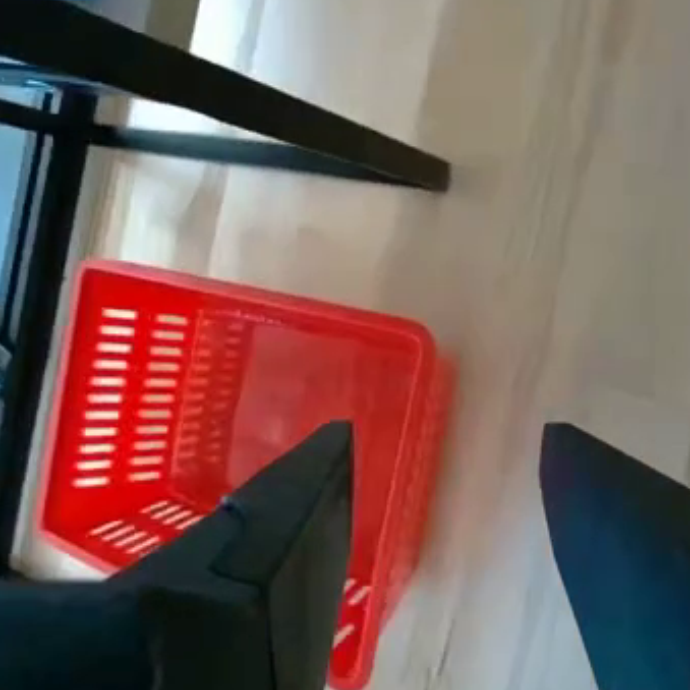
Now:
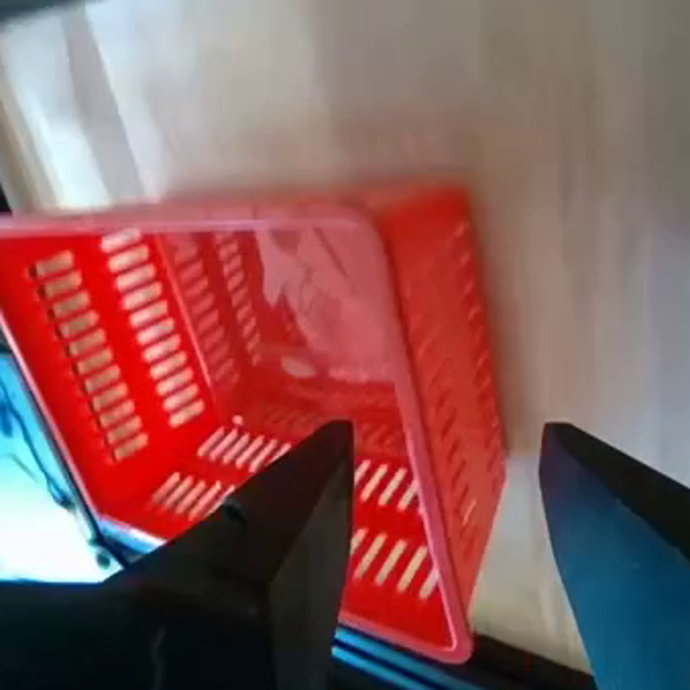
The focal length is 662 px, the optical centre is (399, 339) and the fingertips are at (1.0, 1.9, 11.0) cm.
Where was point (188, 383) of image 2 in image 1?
[158, 452]
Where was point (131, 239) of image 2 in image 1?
[178, 323]
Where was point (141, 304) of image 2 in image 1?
[160, 373]
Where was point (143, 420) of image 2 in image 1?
[112, 464]
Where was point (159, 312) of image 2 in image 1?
[168, 385]
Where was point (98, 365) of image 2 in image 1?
[106, 403]
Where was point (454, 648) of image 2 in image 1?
[353, 684]
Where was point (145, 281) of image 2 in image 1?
[171, 358]
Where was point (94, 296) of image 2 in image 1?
[133, 350]
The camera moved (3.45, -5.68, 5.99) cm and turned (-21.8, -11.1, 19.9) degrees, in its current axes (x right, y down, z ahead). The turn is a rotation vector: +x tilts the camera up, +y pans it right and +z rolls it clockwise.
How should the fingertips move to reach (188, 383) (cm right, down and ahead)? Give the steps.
Match in image 1: (158, 452)
Lens distortion: small
Corrected for the turn = (158, 452) rotated by (21.8, 11.1, -19.9) degrees = (303, 252)
Parallax in y = 252 - 383 = -131 px
Pixels from centre = 252 - 339 = -87 px
Depth = (focal length * move down - pixels from centre * move ahead) / parallax = (662 * (-5.68) - (-87) * 5.99) / (-131) = (-3760.16 - (-521.13)) / (-131) = -3239.03 / (-131) = 24.7 cm
Right of the camera = (x - centre x) * depth / focal length = (188 - 399) * 24.7 / 662 = -7.9 cm
Down from the camera = (y - centre y) * depth / focal length = (383 - 339) * 24.7 / 662 = 1.6 cm
From the fingertips = (right, down, depth) - fingertips = (-7.9, 1.6, 24.7) - (1.0, 1.9, 11.0) = (-8.9, -0.3, 13.7) cm
Between the fingers? no
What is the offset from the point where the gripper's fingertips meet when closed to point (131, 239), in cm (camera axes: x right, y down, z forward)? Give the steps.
Match in image 1: (178, 323)
Lens distortion: small
Corrected for the turn = (178, 323) rotated by (21.8, 11.1, -19.9) degrees = (267, 126)
Parallax in x = 267 - 131 = 136 px
Pixels from centre = 267 - 399 = -132 px
Depth = (focal length * move right - pixels from centre * move ahead) / parallax = (662 * 3.45 - (-132) * 5.99) / 136 = (2283.9 - (-790.68)) / 136 = 3074.58 / 136 = 22.6 cm
Right of the camera = (x - centre x) * depth / focal length = (131 - 399) * 22.6 / 662 = -9.1 cm
Down from the camera = (y - centre y) * depth / focal length = (239 - 339) * 22.6 / 662 = -3.4 cm
From the fingertips = (right, down, depth) - fingertips = (-9.1, -3.4, 22.6) - (1.0, 1.9, 11.0) = (-10.1, -5.3, 11.6) cm
Between the fingers? no
